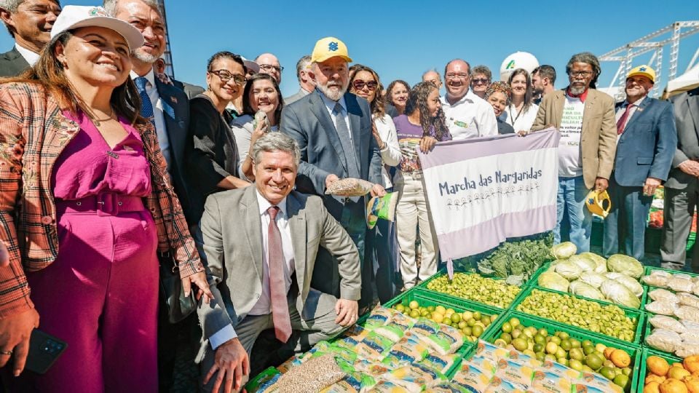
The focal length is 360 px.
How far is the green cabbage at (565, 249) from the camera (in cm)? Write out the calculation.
Edges: (551, 255), (576, 246)
Real size ≈ 36.8 cm
Size in pixels = √((576 - 551)² + (255 - 246)²) = 27 px
Distance from the camera = focal length × real size / size in pixels = 360 × 36.8 / 27 = 490.7 cm
